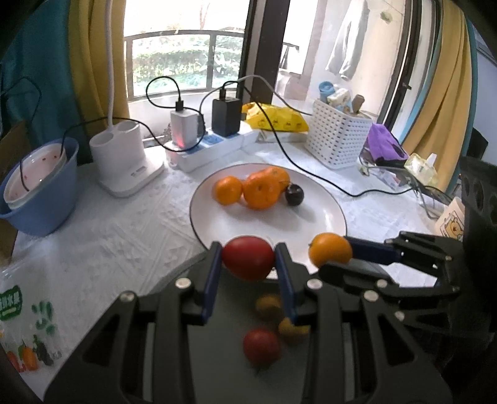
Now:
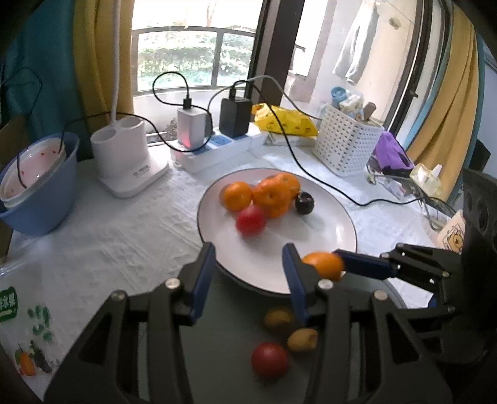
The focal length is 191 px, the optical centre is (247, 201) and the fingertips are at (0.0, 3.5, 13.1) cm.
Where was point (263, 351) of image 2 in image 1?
[255, 337]
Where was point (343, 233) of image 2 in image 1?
[333, 223]
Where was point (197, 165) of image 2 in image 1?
[191, 164]
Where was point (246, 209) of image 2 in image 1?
[236, 202]
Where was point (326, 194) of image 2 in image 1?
[317, 186]
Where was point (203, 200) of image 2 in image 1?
[195, 195]
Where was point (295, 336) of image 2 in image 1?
[286, 322]
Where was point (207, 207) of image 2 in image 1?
[199, 201]
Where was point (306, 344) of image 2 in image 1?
[297, 330]
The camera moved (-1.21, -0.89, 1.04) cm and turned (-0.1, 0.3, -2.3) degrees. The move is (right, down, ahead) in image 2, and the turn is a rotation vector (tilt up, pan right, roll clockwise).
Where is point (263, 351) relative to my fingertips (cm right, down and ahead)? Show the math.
Same point in image 1: (255, 337)
Lens distortion: too large to triangulate
Depth by eye ≈ 10.6 cm
Right of the camera ≈ 1.2 cm
Down from the camera ≈ 10.8 cm
Offset = (right, down, depth) − fingertips = (1.2, 10.8, 10.6) − (0.0, 3.5, 13.1) = (1.2, 7.3, -2.5) cm
Would the fingertips close on that exact spot? no
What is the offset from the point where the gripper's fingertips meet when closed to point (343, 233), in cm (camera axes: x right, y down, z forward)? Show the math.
Same point in image 1: (333, 223)
Lens distortion: too large to triangulate
Depth by eye ≈ 20.3 cm
Right of the camera ≈ 11.4 cm
Down from the camera ≈ 3.8 cm
Offset = (right, down, depth) − fingertips = (11.4, 3.8, 20.3) − (0.0, 3.5, 13.1) = (11.4, 0.3, 7.2) cm
Would the fingertips close on that exact spot? no
